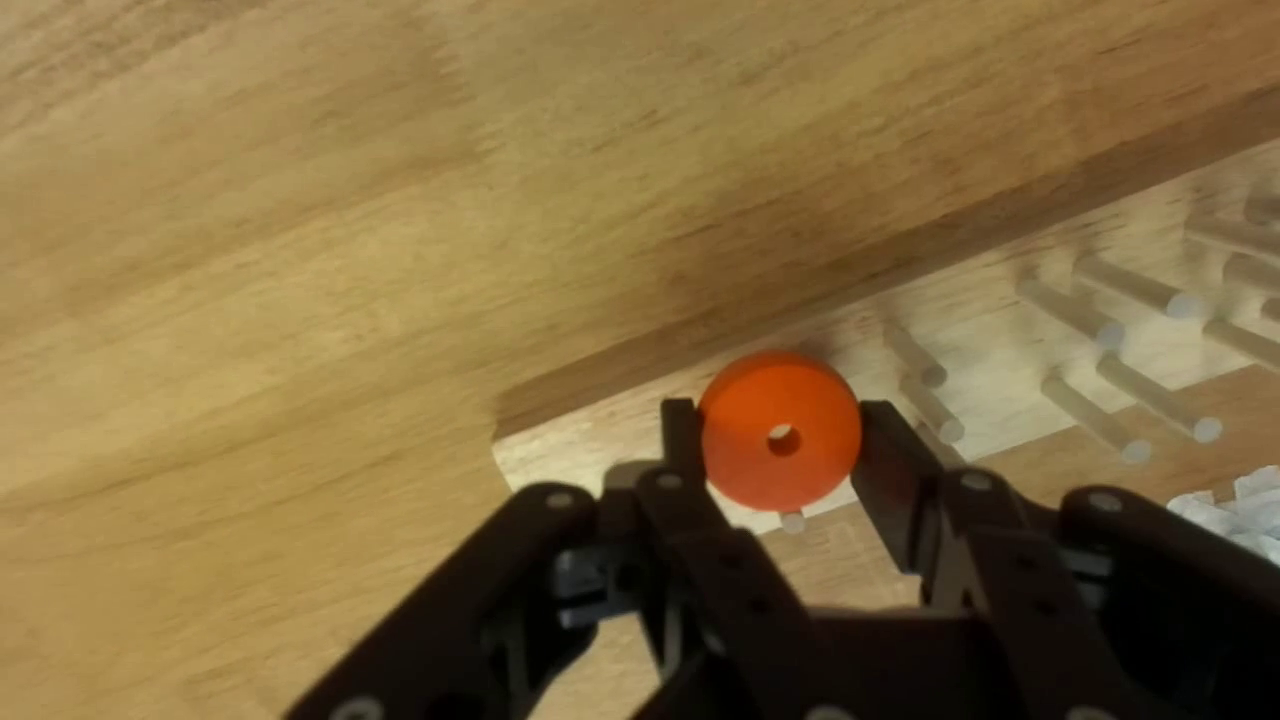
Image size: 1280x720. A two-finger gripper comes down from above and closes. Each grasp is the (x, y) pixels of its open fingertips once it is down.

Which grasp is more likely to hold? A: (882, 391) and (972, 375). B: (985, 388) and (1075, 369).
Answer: A

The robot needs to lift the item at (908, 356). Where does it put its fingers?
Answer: [[843, 371], [1001, 395]]

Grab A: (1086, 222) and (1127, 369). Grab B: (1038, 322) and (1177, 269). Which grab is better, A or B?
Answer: B

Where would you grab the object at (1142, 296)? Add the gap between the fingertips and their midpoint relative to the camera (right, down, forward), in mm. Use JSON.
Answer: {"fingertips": [[973, 312], [1247, 289]], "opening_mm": 66, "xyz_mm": [112, -15, 177]}

